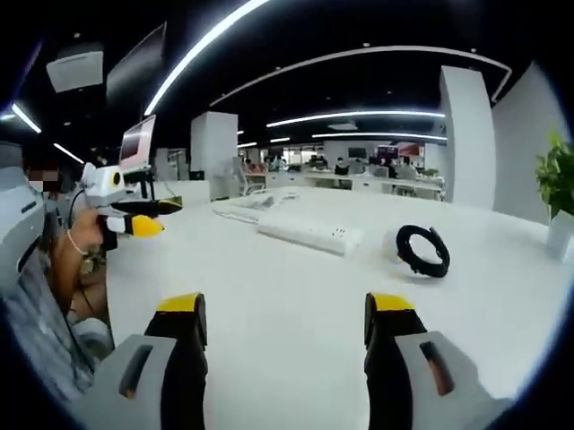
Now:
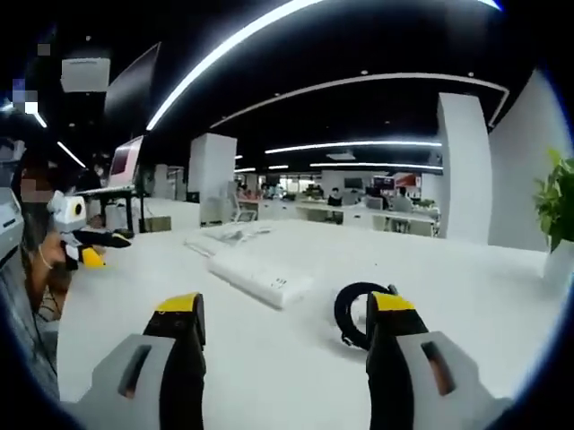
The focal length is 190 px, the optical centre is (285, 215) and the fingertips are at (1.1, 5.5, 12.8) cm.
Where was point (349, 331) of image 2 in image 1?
[416, 262]
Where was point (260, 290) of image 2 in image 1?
[321, 241]
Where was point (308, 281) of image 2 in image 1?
[358, 232]
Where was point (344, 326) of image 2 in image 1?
[410, 258]
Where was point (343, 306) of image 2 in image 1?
[405, 242]
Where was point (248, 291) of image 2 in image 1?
[308, 244]
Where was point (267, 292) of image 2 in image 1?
[328, 242]
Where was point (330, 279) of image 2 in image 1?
[376, 229]
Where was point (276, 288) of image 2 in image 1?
[338, 237]
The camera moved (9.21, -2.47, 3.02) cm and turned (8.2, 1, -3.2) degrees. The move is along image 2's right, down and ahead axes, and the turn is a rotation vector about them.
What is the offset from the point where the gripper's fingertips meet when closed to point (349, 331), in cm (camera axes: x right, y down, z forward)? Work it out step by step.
Match in image 1: (416, 262)
Lens distortion: too large to triangulate
Depth ≈ 16.1 cm
Right of the camera ≈ 6.6 cm
Down from the camera ≈ 11.9 cm
From the fingertips = (right, down, depth) - fingertips = (6.6, 11.9, 16.1) - (1.1, 5.5, 12.8) = (5.5, 6.4, 3.3) cm
Between the fingers? no
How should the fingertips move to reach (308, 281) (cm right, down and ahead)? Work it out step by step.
Match in image 1: (358, 232)
Lens distortion: too large to triangulate
Depth ≈ 30.3 cm
Right of the camera ≈ 3.8 cm
Down from the camera ≈ 11.2 cm
From the fingertips = (right, down, depth) - fingertips = (3.8, 11.2, 30.3) - (1.1, 5.5, 12.8) = (2.7, 5.7, 17.5) cm
Between the fingers? no
